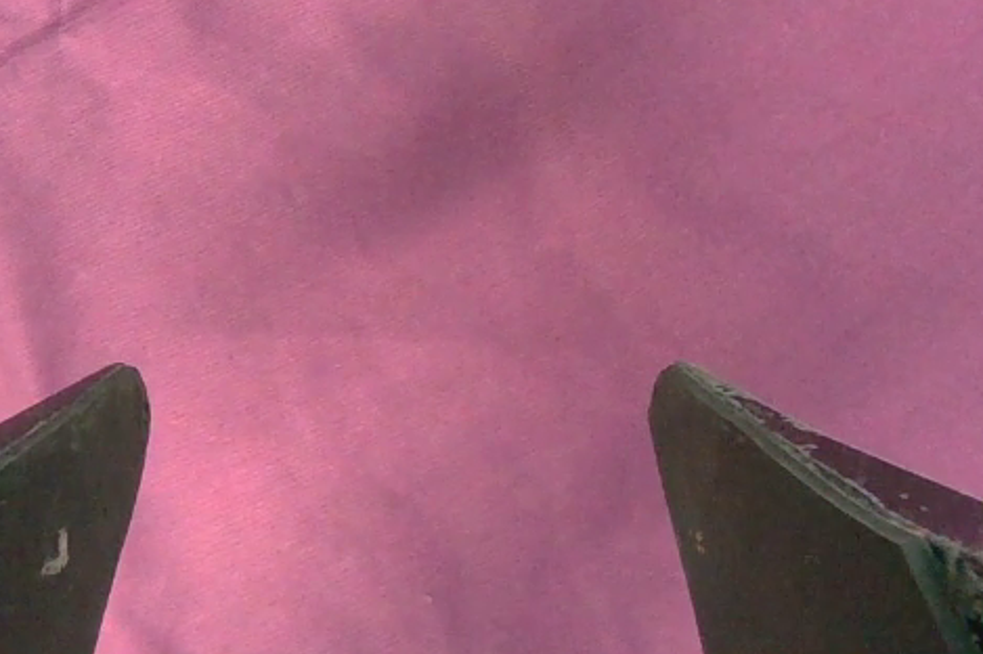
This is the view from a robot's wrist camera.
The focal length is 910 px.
**Question:** I need to line up with the cloth at (397, 93). How far sideways?
**Answer:** 0.1 cm to the left

**Question:** Compute the distance along the gripper's forward axis from the finger tips to the cloth at (397, 93).
**Answer:** ~11.6 cm

